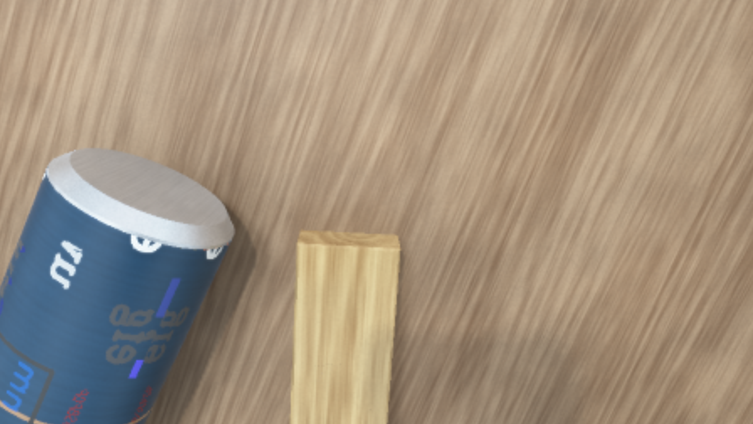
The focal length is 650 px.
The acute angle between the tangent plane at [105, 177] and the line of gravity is 0°.
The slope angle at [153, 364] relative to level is 58°.
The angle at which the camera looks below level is 75°.
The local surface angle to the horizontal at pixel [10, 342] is 29°.
